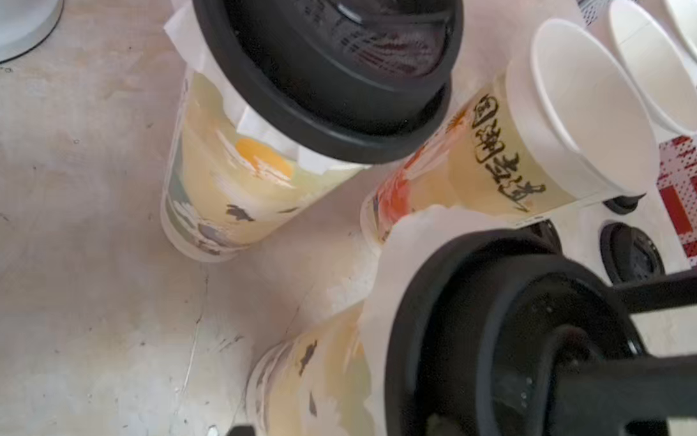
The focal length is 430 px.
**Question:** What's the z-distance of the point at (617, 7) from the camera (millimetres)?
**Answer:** around 259 mm

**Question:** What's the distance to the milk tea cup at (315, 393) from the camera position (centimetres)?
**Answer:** around 14.2 cm

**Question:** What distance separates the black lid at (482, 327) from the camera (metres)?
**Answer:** around 0.095 m

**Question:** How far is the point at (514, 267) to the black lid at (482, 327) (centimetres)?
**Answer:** around 1.8 cm

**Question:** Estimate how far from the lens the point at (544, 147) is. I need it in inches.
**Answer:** around 7.3 in

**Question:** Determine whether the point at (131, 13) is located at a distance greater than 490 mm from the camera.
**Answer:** no

